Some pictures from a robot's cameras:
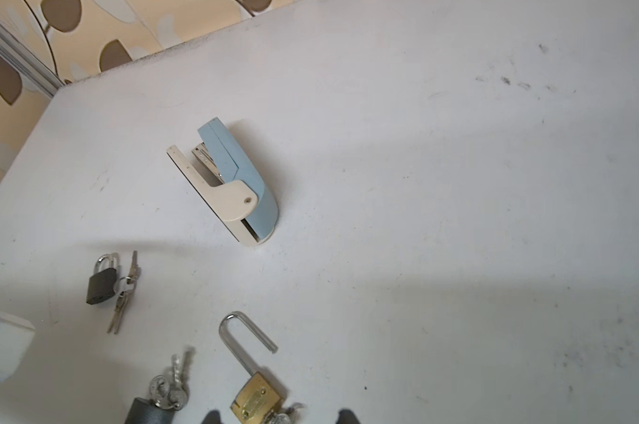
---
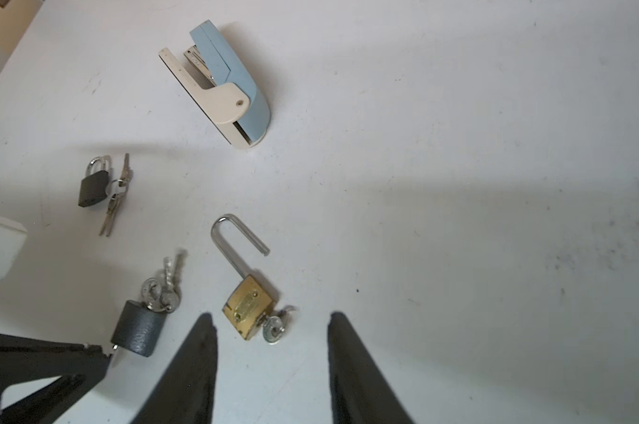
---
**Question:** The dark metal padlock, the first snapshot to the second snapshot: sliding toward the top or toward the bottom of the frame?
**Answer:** toward the top

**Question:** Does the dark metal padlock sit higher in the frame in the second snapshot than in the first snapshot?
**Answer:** yes

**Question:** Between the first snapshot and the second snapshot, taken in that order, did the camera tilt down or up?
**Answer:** down

